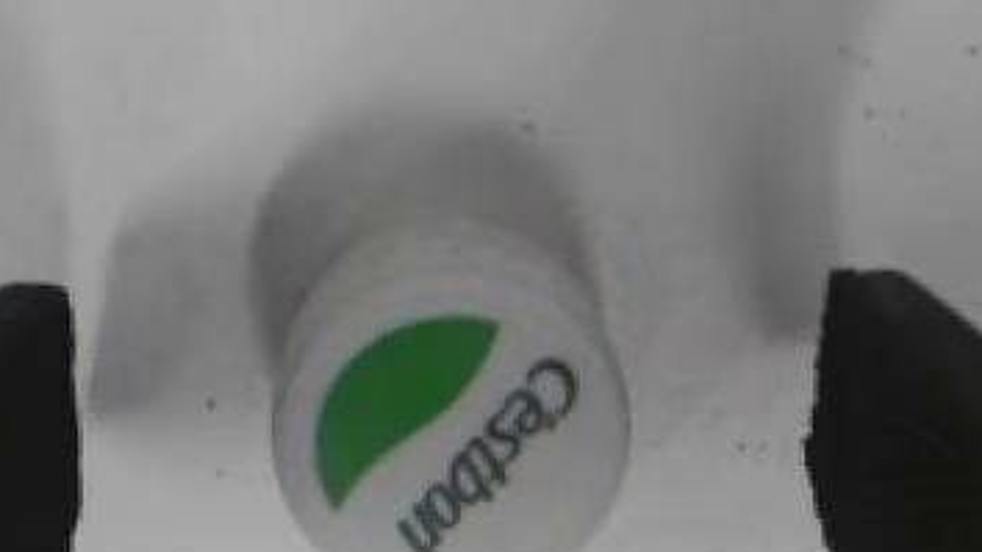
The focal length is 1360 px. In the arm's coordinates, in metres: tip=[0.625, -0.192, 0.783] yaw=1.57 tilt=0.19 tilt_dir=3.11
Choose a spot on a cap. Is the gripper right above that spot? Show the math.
Cap: at (445, 431)
Where the gripper would land: (453, 382)
Offset right in the image ≈ -0.001 m
Offset up in the image ≈ 0.000 m
Image right, in the arm's axes = (cos(yaw), sin(yaw)) = (cos(1.57), sin(1.57)) = (0.001, 1.000)
Image up, in the arm's axes = (-sin(yaw), cos(yaw)) = (-1.000, 0.001)
Move = offset right * image right + offset up * image up = -0.001 * (0.001, 1.000) + 0.000 * (-1.000, 0.001) = (0.000, -0.001) m
New position = tip + move = (0.625, -0.192) + (0.000, -0.001) = (0.625, -0.193) m
Length of the move = sqrt(0.000^2 + (-0.001)^2) = 0.001 m
Lined up (within 0.02 m)? 0.001 < 0.02, so yes
